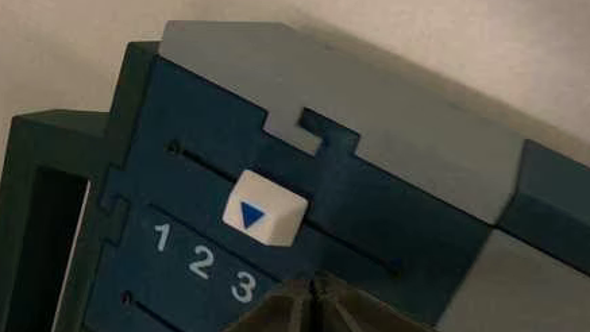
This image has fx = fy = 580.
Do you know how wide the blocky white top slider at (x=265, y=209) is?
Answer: 0.020m.
